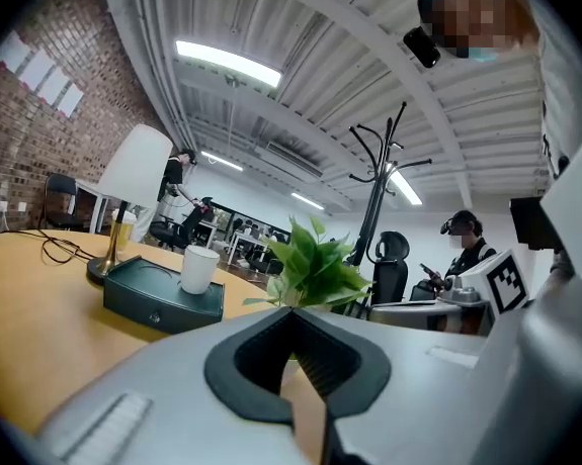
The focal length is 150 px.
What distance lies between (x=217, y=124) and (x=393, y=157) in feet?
12.429

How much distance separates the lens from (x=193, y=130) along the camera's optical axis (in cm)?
284.5

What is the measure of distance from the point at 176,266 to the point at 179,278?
28.8 cm

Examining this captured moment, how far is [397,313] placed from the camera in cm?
12.8

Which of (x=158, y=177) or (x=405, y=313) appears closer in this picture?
(x=405, y=313)

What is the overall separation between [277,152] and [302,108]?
106.6cm

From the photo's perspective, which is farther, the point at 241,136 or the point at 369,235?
the point at 241,136

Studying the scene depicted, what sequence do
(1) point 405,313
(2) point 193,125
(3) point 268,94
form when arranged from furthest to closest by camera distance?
(2) point 193,125, (3) point 268,94, (1) point 405,313

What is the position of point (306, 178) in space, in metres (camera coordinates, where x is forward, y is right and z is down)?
(3.698, 0.383, -1.361)

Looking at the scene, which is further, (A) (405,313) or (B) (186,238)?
(B) (186,238)

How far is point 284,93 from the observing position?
5.868ft

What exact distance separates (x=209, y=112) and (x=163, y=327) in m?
3.940

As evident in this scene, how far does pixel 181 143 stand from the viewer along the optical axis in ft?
11.072

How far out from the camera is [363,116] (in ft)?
5.738

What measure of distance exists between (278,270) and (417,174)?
314.6 centimetres

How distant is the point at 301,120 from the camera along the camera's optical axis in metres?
2.146

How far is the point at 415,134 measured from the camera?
159.3cm

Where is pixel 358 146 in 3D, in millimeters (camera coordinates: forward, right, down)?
(2391, 1214, -1546)

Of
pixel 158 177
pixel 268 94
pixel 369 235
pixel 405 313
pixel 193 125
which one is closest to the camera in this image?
pixel 405 313

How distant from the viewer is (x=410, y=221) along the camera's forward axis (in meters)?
3.125

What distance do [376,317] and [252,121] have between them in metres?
3.516

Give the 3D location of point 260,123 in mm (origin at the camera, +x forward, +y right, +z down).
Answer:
(2638, -601, -2178)

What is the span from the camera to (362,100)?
149.7 centimetres
